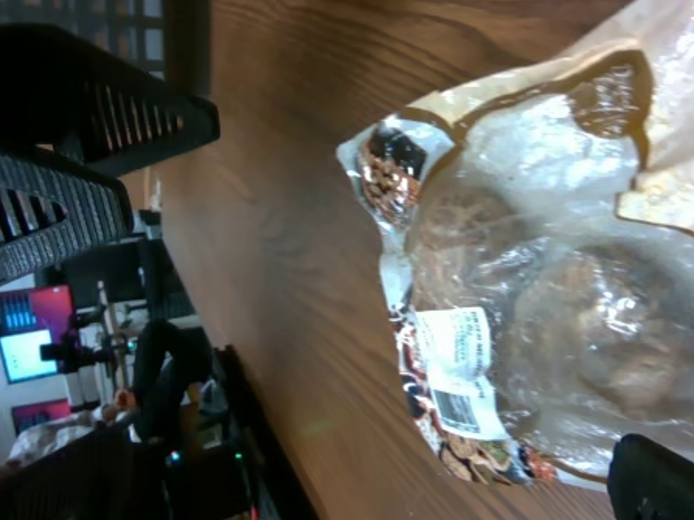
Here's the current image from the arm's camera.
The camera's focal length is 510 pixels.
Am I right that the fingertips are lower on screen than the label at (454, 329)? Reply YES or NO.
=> YES
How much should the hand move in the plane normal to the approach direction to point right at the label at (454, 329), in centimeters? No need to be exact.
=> 3 centimetres to the right; 2 centimetres down
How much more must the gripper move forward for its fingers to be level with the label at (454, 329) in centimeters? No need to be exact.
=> 8 centimetres
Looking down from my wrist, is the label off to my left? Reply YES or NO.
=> NO
